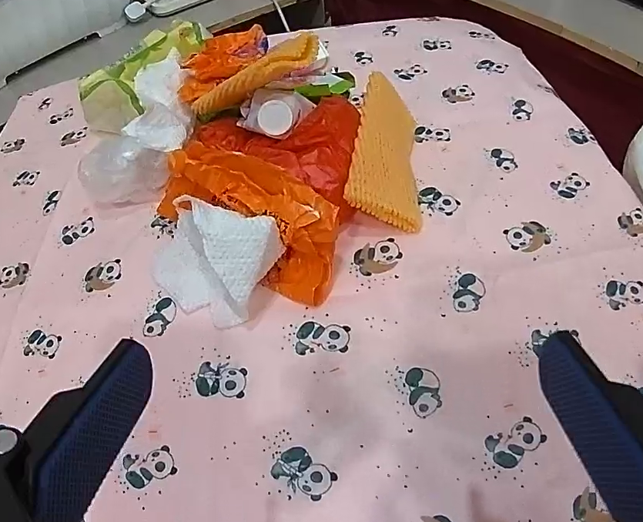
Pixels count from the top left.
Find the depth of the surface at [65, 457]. The depth of the surface at [65, 457] is 2.9 inches.
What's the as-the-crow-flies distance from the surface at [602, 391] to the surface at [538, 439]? The vector from the surface at [602, 391] to the surface at [538, 439] has a length of 7.8 inches.
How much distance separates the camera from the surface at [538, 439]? The distance from the camera to the surface at [538, 439] is 9.7 inches.
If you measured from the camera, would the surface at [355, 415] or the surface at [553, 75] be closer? Comparing how far the surface at [355, 415] and the surface at [553, 75] are from the camera, the nearer is the surface at [355, 415].
